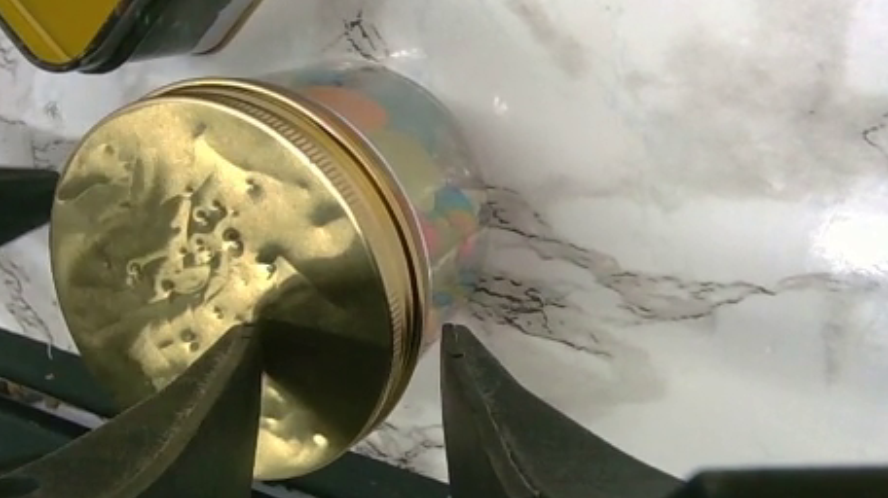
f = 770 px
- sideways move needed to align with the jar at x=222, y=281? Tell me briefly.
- That's 2.5 cm left.
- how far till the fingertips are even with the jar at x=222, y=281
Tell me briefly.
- Something like 1.0 cm.
